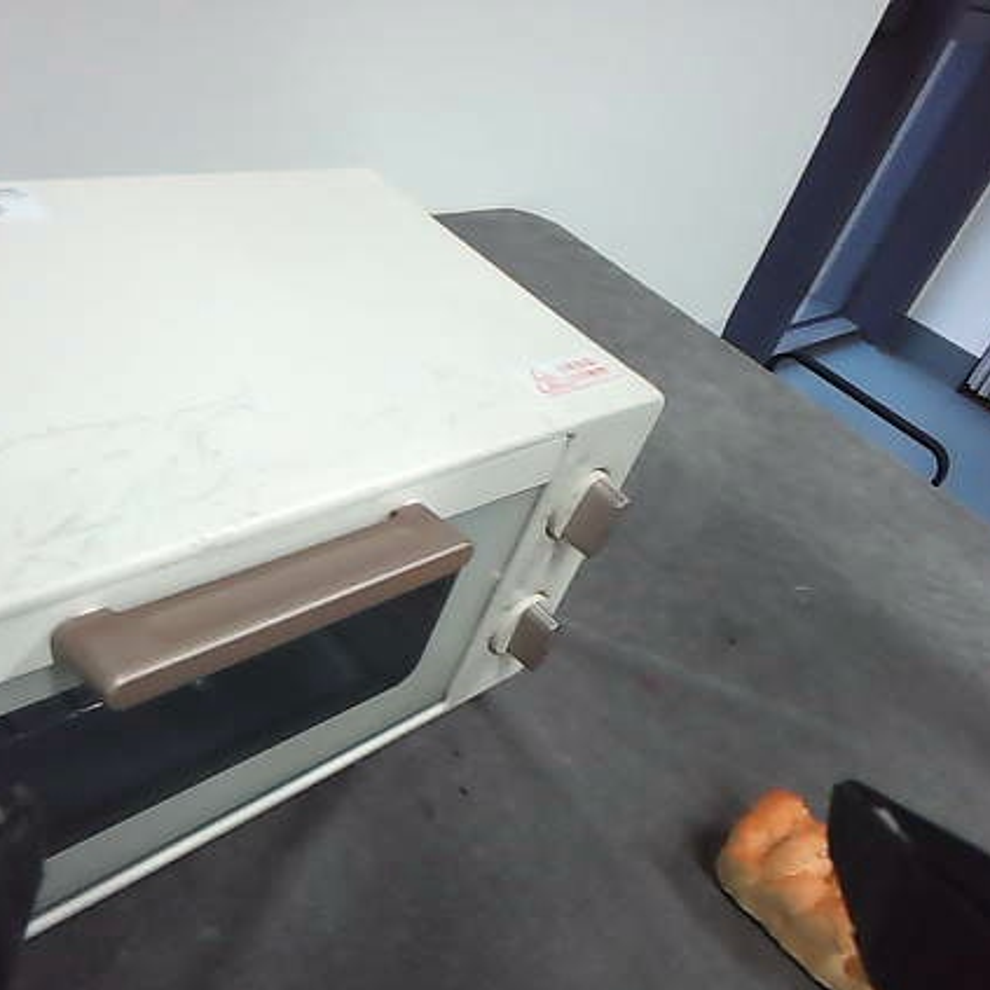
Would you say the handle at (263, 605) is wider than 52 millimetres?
No.
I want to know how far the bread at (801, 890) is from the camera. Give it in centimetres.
49.0
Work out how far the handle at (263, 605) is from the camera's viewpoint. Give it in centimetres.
30.2
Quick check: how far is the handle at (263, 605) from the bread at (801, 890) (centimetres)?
31.9
